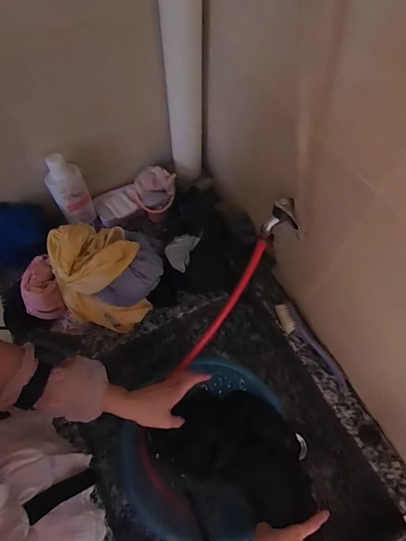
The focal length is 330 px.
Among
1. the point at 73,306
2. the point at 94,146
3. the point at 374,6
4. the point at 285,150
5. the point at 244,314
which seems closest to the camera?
the point at 374,6

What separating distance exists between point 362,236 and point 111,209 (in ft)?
2.011

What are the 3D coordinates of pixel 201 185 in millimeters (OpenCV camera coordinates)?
(-4, -235, 922)

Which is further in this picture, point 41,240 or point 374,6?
point 41,240

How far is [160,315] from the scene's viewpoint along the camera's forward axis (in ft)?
2.521

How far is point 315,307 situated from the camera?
72.7 centimetres

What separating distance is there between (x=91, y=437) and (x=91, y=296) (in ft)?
1.283

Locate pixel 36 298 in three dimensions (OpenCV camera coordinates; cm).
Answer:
(-31.5, 5.2, 63.2)

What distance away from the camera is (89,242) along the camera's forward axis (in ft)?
2.110

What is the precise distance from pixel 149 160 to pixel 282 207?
0.438m

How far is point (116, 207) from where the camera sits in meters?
0.878

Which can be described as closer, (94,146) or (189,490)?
(189,490)

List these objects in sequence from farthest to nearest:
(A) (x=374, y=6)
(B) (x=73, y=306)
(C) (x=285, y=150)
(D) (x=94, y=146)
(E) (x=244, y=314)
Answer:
(E) (x=244, y=314) > (C) (x=285, y=150) > (D) (x=94, y=146) > (B) (x=73, y=306) > (A) (x=374, y=6)

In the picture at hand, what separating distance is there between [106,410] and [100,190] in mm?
574

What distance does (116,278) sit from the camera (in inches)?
24.59

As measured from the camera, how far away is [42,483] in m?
0.430

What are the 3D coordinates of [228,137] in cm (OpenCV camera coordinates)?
(6.3, -32.5, 82.0)

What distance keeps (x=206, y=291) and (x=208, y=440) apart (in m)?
0.311

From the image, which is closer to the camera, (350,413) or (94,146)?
(350,413)

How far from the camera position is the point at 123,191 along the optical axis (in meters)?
0.899

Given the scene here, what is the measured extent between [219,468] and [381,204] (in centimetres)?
56.8

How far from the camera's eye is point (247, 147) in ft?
2.752

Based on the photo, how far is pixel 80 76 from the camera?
613 millimetres
